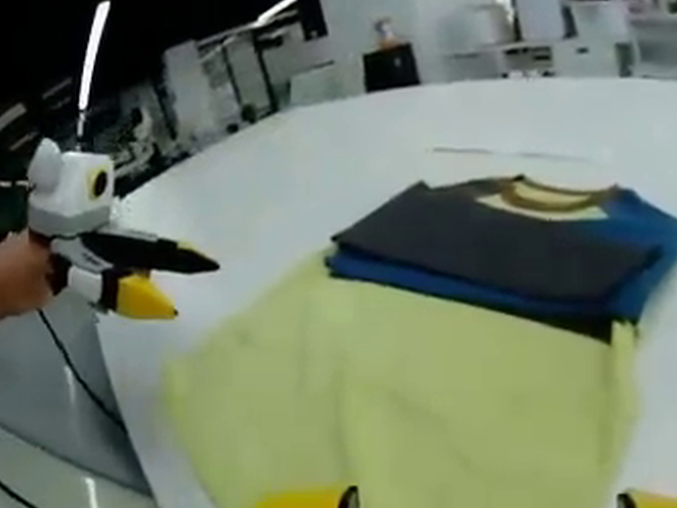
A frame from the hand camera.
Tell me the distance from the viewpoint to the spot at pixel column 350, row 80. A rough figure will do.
I'd say 298 centimeters.
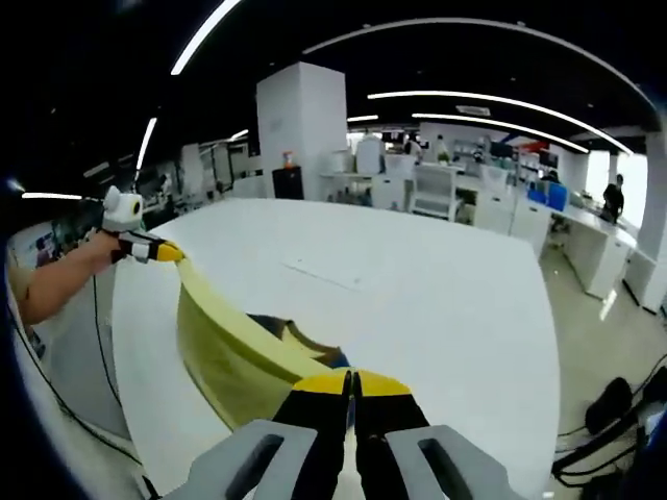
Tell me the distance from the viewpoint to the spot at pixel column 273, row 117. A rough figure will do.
I'd say 285 centimeters.
